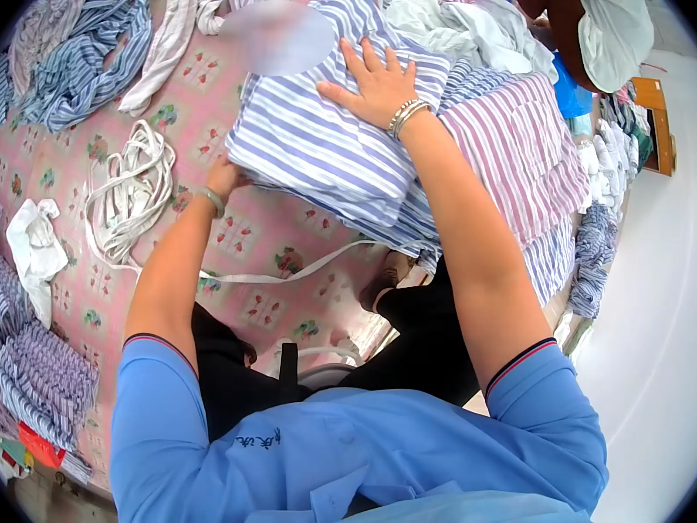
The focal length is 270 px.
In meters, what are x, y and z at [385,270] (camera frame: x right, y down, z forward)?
(0.097, 0.024, 0.696)

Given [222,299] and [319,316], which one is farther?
[319,316]

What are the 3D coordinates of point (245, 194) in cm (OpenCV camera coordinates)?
(-23.0, -15.0, 55.2)

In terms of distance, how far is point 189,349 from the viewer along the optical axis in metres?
0.253

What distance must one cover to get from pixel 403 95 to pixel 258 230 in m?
0.441

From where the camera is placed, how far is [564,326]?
1.325 metres

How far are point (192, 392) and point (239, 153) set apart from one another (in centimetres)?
27.4

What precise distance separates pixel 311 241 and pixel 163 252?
1.369 feet

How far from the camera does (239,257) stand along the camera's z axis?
59.9cm

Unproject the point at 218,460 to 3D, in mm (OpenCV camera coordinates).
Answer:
(-99, 152, 143)

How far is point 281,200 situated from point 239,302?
275mm

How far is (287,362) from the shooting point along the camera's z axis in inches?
18.81

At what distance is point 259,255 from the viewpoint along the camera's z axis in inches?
24.14

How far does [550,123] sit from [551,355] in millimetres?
412

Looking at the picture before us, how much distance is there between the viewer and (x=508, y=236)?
0.238m

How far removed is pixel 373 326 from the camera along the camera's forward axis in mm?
831

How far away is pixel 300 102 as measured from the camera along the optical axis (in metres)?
0.271

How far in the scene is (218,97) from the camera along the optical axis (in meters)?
0.460

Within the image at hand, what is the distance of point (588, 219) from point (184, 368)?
178.4 cm
